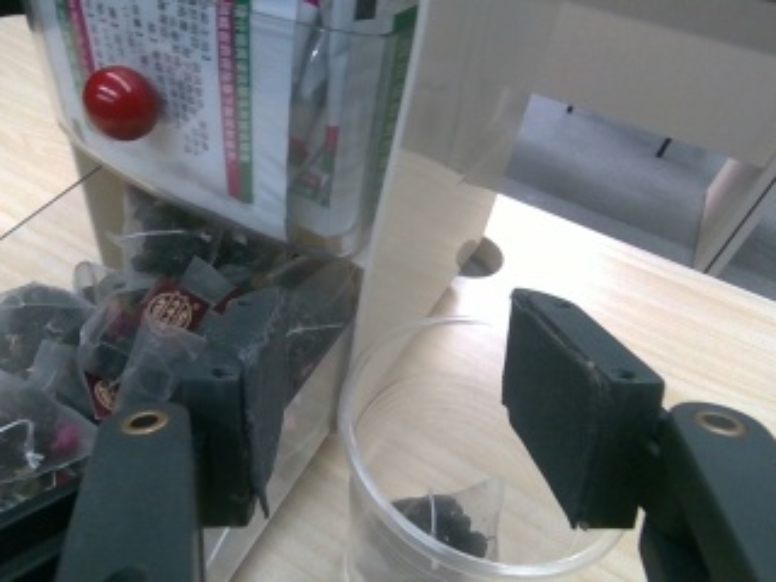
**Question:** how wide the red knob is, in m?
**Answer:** ~0.016 m

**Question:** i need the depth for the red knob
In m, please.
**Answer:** ~0.123 m

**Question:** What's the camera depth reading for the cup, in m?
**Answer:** ~0.165 m

